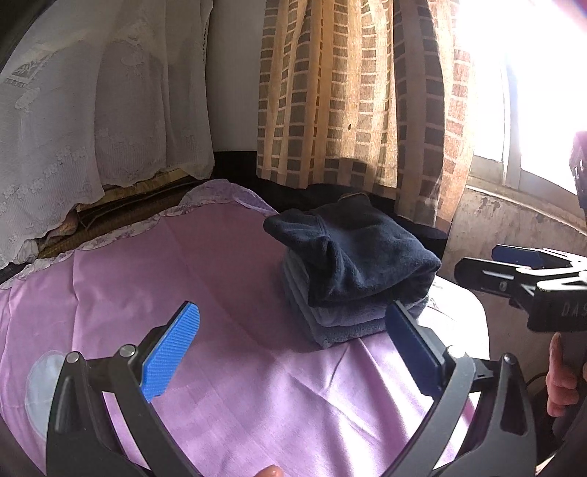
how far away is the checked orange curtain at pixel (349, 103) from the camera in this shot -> That's 522 mm.
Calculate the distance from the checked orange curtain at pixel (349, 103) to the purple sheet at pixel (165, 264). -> 598 mm or so.
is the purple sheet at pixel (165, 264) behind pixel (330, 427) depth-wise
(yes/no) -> Yes
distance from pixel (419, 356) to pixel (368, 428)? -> Roughly 161 mm in a straight line.
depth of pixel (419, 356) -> 71 mm.
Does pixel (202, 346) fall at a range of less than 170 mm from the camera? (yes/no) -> No
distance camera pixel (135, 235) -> It's 446 mm away.
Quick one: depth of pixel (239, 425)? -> It's roughly 160 mm from the lens.
